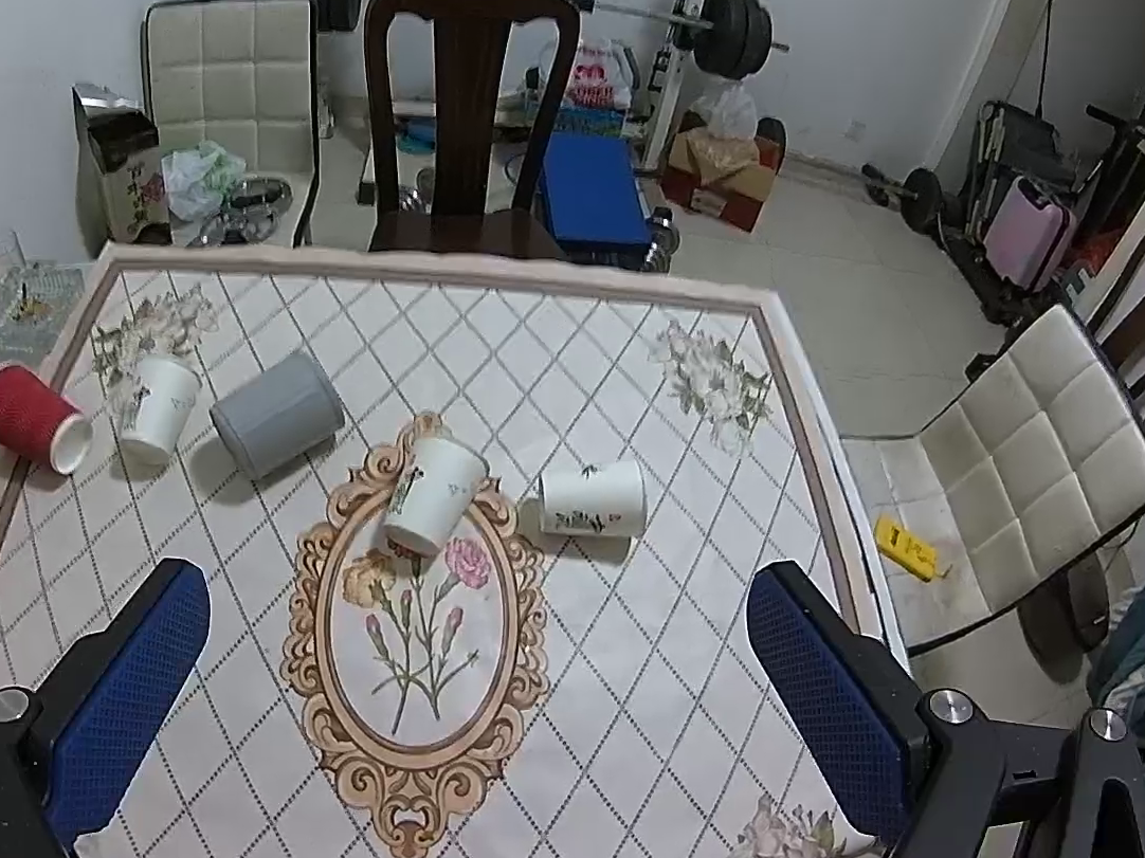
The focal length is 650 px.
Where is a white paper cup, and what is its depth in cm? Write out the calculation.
Pixel: (442, 474)
Endpoints: (406, 547), (458, 444)
Span in the image = √((458 − 406)² + (547 − 444)²) = 115 px
True span ≈ 9.6 cm
Distance = focal length × true span / span in the image = 650 × 9.6 / 115 = 54.3 cm
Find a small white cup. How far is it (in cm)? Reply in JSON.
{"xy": [166, 388], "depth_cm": 56.4}
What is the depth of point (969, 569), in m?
0.896
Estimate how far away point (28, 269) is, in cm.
69.7
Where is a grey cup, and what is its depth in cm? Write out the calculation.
Pixel: (284, 412)
Endpoints: (227, 448), (331, 383)
Span in the image = √((331 − 227)² + (448 − 383)²) = 123 px
True span ≈ 10.8 cm
Distance = focal length × true span / span in the image = 650 × 10.8 / 123 = 57.1 cm
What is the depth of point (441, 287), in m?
0.771
